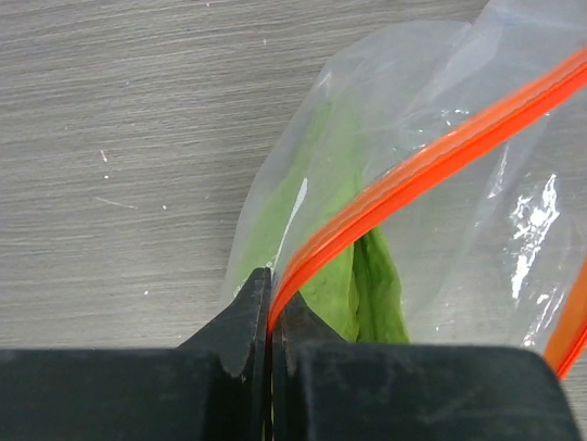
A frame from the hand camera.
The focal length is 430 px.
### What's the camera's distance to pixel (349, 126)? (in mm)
341 millimeters

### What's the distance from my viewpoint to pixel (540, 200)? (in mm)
339 millimeters

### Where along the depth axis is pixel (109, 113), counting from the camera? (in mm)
346 millimeters

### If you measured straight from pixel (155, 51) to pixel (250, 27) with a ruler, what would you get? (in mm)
79 millimeters

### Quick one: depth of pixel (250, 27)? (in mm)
341 millimeters

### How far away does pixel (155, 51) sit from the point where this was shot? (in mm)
344 millimeters

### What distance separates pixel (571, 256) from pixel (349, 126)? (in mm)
201 millimeters

